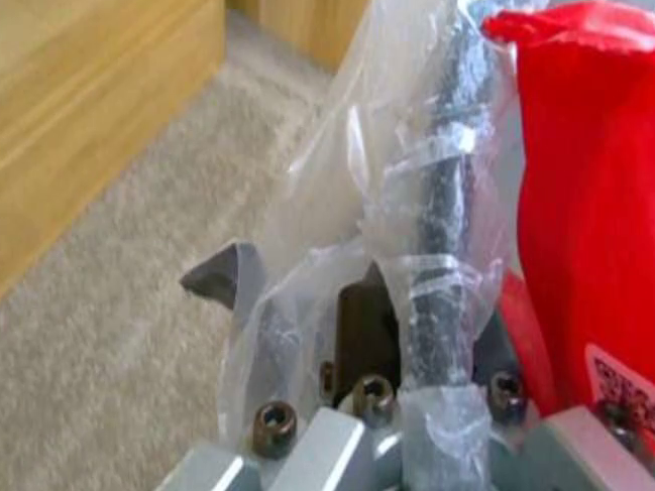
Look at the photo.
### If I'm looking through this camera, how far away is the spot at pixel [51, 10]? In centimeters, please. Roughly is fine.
49 cm.

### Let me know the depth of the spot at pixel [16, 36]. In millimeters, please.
465 mm.

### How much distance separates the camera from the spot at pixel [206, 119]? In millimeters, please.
582 mm.

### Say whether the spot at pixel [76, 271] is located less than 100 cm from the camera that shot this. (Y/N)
Y.

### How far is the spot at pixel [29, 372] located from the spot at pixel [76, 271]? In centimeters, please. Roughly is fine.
8 cm.

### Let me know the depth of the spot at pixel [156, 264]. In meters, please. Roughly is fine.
0.48 m.

